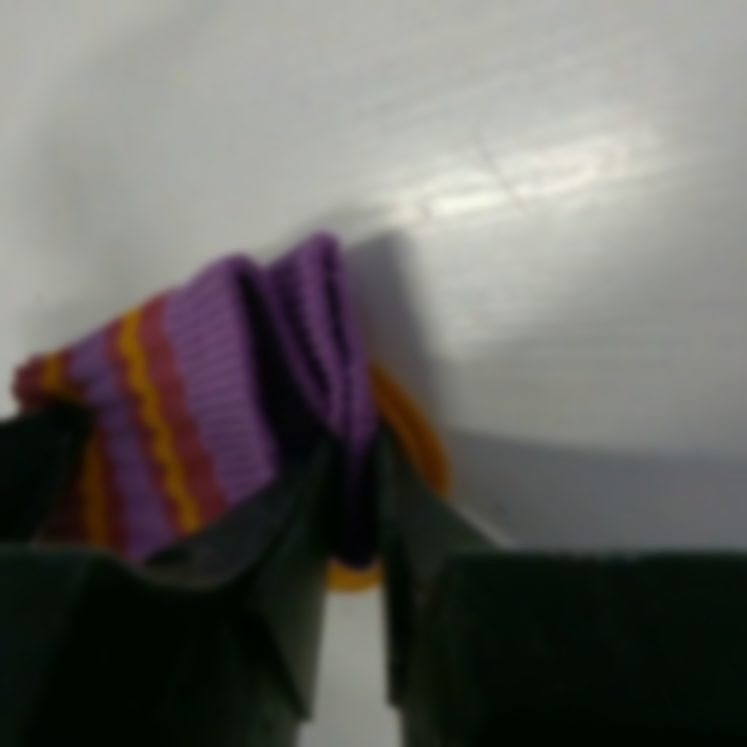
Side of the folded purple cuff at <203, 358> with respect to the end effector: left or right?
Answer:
left
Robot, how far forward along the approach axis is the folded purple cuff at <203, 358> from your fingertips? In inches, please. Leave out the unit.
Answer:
0.6
